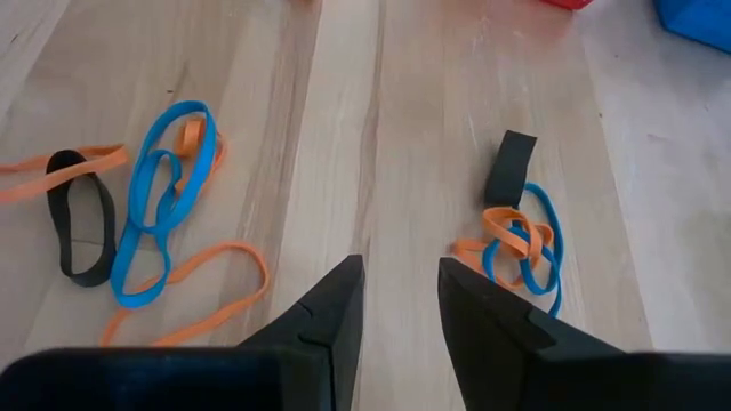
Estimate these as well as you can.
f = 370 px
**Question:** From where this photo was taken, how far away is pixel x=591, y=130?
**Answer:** Somewhere near 29.3 cm.

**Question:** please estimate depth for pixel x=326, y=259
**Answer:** That's 19.5 cm.

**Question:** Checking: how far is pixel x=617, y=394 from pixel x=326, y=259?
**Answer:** Best guess: 16.2 cm.

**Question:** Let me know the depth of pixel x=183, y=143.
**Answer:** That's 18.4 cm.

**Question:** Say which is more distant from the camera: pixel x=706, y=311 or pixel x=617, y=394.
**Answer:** Pixel x=706, y=311 sits farther back.

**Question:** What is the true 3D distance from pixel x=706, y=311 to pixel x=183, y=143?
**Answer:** Around 35.0 cm.

